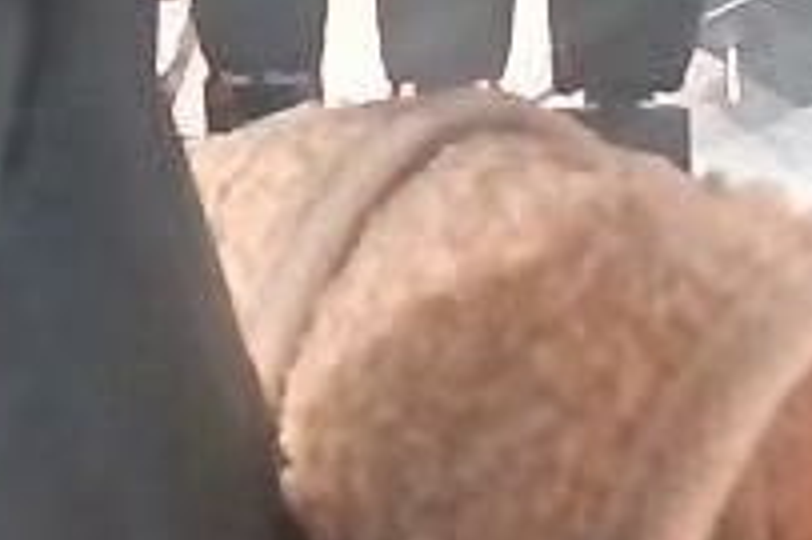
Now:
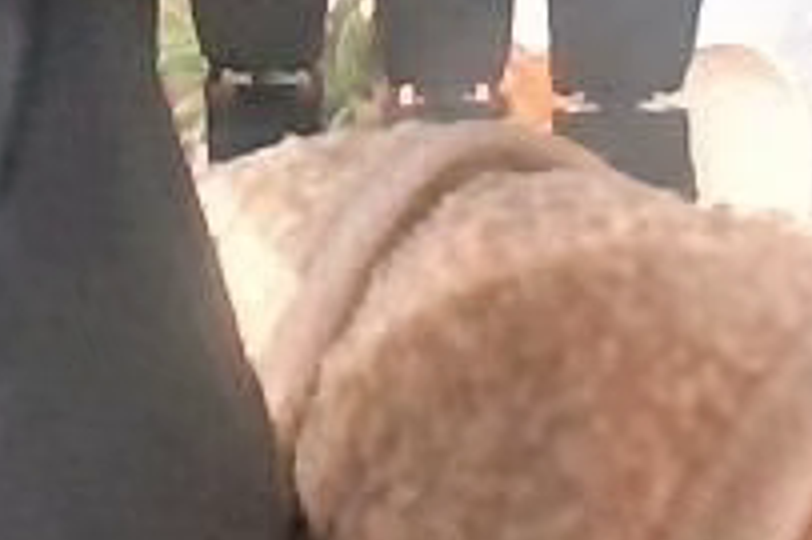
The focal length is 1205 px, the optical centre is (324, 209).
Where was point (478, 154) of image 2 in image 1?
moved
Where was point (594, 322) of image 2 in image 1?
moved
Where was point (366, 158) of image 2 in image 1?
moved
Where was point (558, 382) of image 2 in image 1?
moved
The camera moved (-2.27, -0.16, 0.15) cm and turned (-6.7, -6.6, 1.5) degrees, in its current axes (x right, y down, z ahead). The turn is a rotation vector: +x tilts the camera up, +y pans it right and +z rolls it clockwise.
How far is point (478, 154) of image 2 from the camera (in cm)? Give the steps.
Match in image 1: it moved, so can't triangulate
Estimated depth: about 9.6 cm
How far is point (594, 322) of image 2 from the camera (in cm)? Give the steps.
Match in image 1: it moved, so can't triangulate
Estimated depth: about 8.2 cm
